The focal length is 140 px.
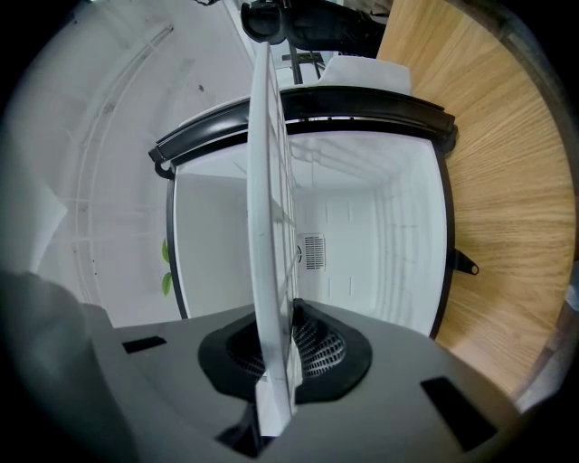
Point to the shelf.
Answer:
[271, 226]

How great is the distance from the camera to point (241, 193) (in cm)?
32.2

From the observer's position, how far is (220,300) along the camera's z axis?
0.255 m

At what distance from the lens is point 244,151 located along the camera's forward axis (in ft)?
0.548

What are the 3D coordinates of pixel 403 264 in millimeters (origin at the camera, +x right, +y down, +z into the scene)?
(226, 66, 224)

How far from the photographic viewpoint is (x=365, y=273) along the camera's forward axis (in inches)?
12.91

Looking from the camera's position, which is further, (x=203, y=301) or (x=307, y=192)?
(x=307, y=192)

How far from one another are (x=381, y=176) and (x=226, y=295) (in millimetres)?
419

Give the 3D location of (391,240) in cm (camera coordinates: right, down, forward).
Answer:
(22.9, 2.0, 27.2)

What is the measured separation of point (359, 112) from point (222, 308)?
40.1cm

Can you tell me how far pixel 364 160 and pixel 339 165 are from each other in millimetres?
41

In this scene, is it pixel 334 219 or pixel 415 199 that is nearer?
pixel 415 199

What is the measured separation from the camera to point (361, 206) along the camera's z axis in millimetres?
327

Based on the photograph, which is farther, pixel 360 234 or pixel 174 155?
pixel 360 234

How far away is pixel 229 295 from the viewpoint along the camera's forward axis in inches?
11.21

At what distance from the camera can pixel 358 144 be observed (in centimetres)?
15.3

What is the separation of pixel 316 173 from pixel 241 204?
21.9 centimetres

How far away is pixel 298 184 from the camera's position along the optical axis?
0.996ft
